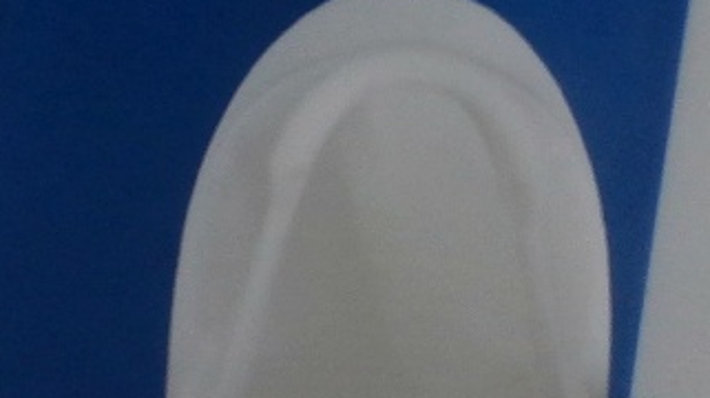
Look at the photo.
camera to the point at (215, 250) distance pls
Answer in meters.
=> around 0.129 m
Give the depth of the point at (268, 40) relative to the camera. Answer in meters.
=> around 0.125 m
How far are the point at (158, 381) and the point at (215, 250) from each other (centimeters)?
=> around 2.0 cm
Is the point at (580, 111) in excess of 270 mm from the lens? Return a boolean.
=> false
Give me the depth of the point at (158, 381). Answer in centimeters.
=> around 13.4 cm
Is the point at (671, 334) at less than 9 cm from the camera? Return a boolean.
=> false
